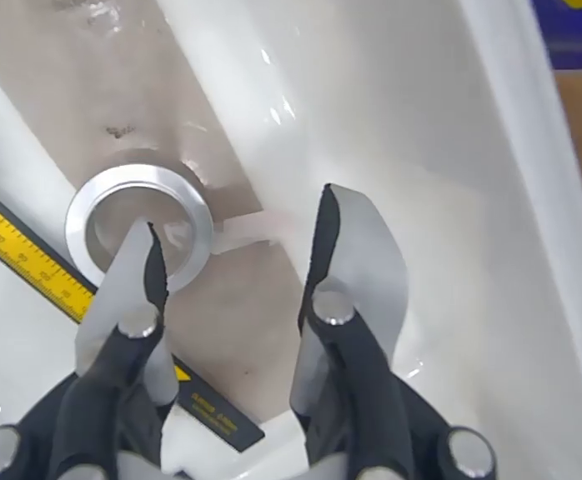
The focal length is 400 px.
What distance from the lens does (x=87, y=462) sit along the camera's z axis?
0.193 feet

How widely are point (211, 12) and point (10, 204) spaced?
0.315 feet

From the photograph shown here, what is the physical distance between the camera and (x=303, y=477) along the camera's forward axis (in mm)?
62

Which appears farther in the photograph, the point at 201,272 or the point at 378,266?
the point at 201,272

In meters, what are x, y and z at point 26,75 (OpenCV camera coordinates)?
(-0.085, -0.053, 0.116)

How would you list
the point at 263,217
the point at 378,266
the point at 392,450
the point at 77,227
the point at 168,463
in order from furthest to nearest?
the point at 168,463 → the point at 263,217 → the point at 77,227 → the point at 378,266 → the point at 392,450

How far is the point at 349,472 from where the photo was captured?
6.3 centimetres

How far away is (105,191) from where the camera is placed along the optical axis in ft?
0.41

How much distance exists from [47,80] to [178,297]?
0.09 m

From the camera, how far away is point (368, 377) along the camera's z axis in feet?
0.25

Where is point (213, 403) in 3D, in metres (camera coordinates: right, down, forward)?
(-0.033, 0.072, 0.174)

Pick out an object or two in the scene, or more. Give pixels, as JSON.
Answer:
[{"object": "silver metal ring", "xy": [99, 206]}, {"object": "white plastic tray", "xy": [483, 55]}]

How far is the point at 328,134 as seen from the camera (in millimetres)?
151

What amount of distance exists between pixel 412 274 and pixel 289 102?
0.09m

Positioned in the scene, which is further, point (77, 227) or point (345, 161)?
point (345, 161)

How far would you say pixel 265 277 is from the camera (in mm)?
165

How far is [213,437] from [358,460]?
5.80 inches

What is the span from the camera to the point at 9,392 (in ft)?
0.51
